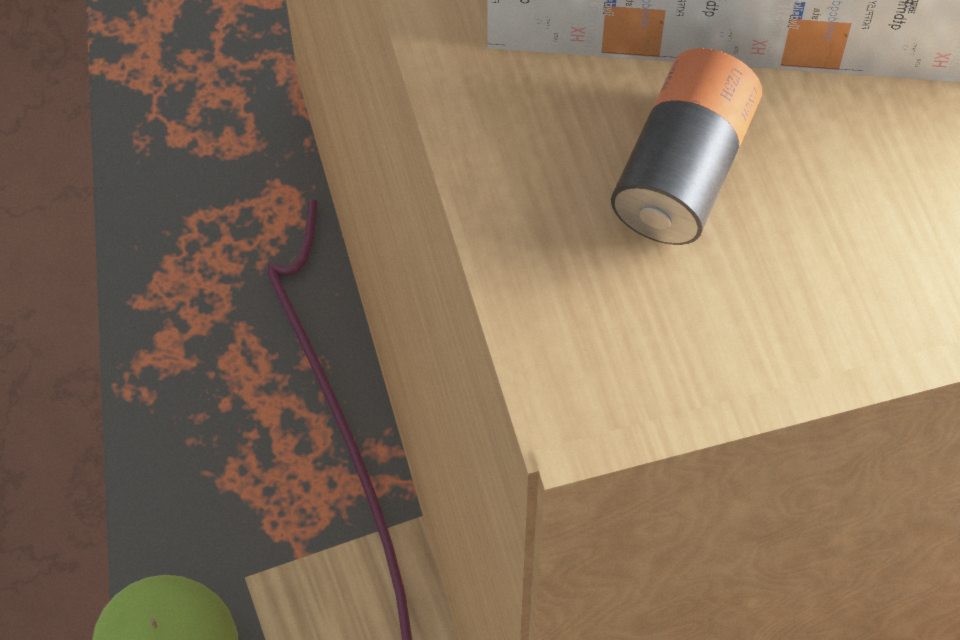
Input: Is the gap between the camera and the battery at (687, 146) smaller than 20 in? True or false?
Output: false
Input: Is the gap between the camera and point (339, 412) smaller than 30 in? True or false?
Output: false
Input: Is the gap between the camera and point (149, 605) smaller than 90 in? True or false?
Output: true
Input: Is the gap between the camera and point (942, 386) smaller than 49 in? True or false?
Output: true
Input: Is the gap between the camera and point (342, 229) smaller than 20 in? True or false?
Output: false
